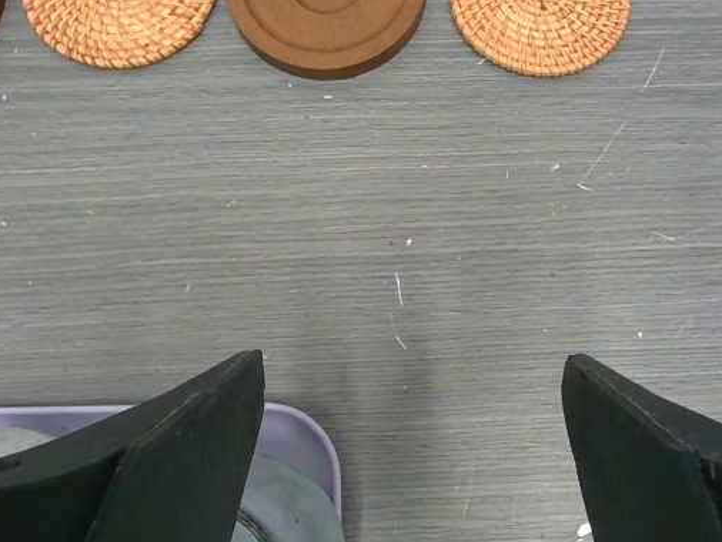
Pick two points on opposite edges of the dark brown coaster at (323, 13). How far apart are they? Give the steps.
Actual span ≈ 10.1 cm
Opposite edges: (231, 14), (421, 14)
Apparent span = 421 − 231 = 190 px
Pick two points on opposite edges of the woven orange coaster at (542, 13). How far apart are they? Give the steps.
Actual span ≈ 9.6 cm
Opposite edges: (453, 13), (628, 13)
Apparent span = 628 − 453 = 175 px
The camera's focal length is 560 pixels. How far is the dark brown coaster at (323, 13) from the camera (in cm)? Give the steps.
Depth = focal length × actual span ÷ apparent span = 560 × 10.1 ÷ 190 = 29.8 cm
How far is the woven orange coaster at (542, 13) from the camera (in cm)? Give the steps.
Depth = focal length × actual span ÷ apparent span = 560 × 9.6 ÷ 175 = 30.7 cm
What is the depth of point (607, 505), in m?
0.115
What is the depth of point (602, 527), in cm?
11.7
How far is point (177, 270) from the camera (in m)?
0.281
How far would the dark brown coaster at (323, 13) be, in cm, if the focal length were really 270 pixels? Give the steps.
Depth = focal length × actual span ÷ apparent span = 270 × 10.1 ÷ 190 = 14.4 cm
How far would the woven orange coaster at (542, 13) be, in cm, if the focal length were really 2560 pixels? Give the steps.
Depth = focal length × actual span ÷ apparent span = 2560 × 9.6 ÷ 175 = 140.4 cm
